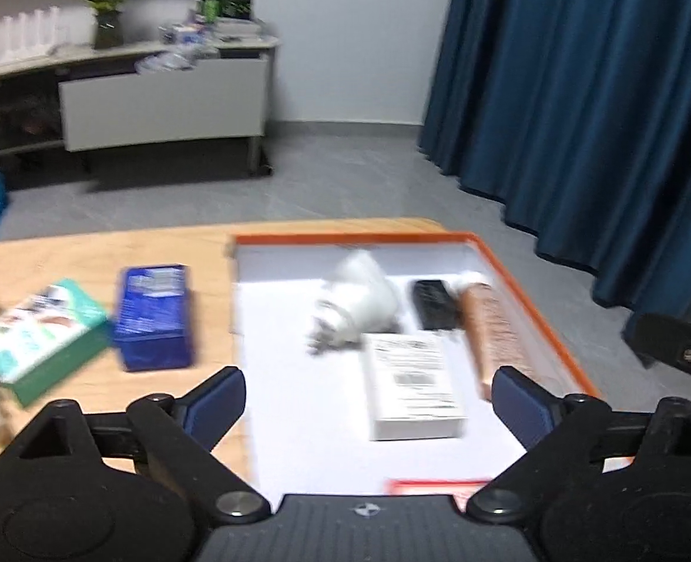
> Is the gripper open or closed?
It is open.
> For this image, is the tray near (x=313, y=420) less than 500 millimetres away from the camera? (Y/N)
Y
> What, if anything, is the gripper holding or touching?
The gripper doesn't appear to be holding or touching anything.
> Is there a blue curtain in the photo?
Yes, a dark blue curtain hangs on the right side.
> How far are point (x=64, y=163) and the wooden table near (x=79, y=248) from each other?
About 1350 millimetres apart.
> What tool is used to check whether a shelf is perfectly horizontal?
A spirit level
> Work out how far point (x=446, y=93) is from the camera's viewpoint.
The depth is 1625 millimetres.
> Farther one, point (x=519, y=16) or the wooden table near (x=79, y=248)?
Point (x=519, y=16) sits farther back.
